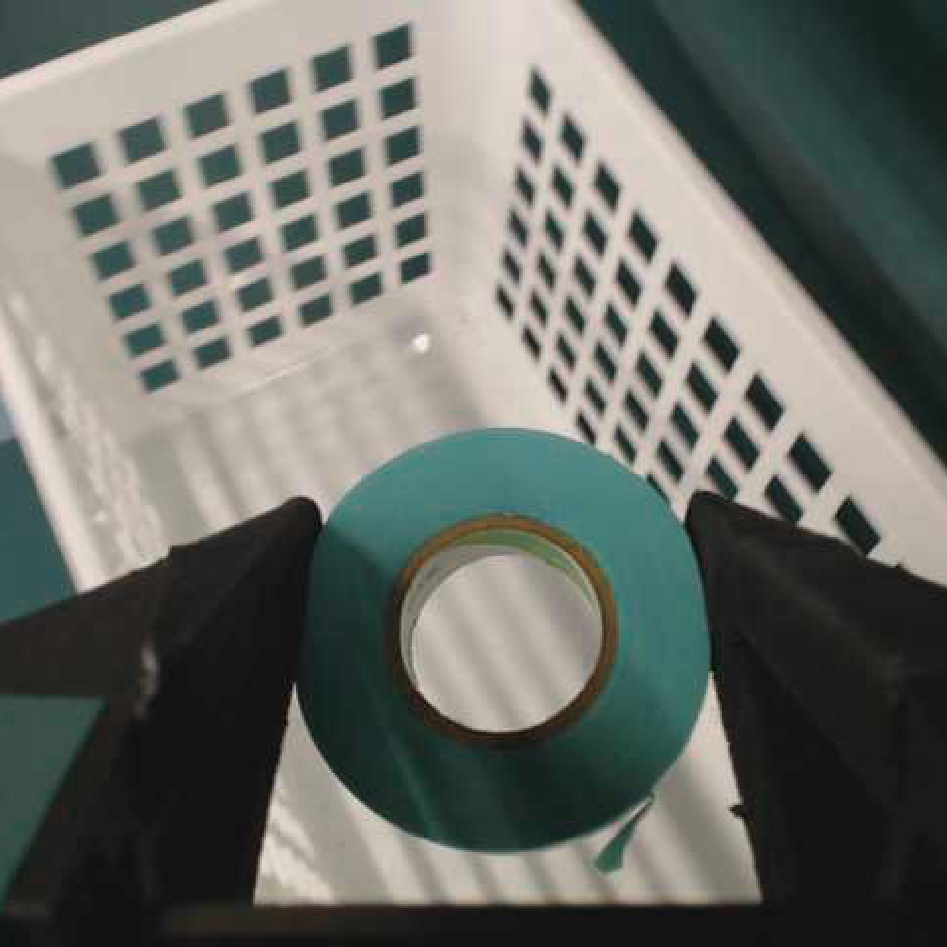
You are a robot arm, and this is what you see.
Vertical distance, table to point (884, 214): 0.024 m.
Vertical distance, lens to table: 0.315 m.
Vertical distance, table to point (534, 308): 0.028 m.
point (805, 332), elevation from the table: 0.120 m.
